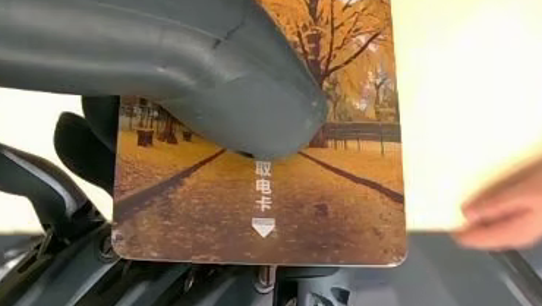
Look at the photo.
(1) How far does the surface at (x=465, y=27) lie from the point of view of this shot, in cm?
Solution: ~43.1 centimetres
(2) Camera-wise, the surface at (x=539, y=185) or the surface at (x=500, y=25), which is closer?
Solution: the surface at (x=500, y=25)
(3) How far does the surface at (x=473, y=177) lie from the point of view of this shot, in cm?
Solution: ~60.7 centimetres
(4) Depth reading at the surface at (x=453, y=41), in cm?
Solution: ~43.9 centimetres
(5) Quick one: depth of the surface at (x=479, y=41), in cm?
Solution: ~45.0 centimetres
